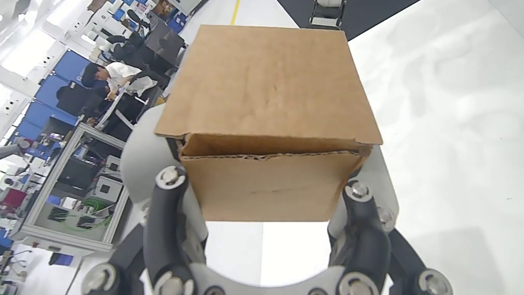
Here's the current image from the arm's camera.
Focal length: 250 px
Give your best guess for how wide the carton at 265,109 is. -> 8.7 cm
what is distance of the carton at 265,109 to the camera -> 10.1 cm
